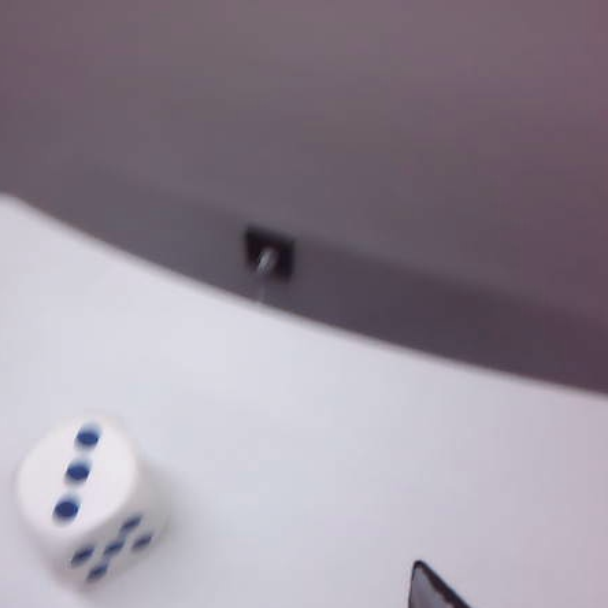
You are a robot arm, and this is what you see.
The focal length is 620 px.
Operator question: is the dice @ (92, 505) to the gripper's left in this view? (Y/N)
Y

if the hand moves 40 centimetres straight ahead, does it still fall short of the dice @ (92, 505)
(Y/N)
N

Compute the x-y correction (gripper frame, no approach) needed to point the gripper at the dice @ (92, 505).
7.8 centimetres left; 21.9 centimetres down

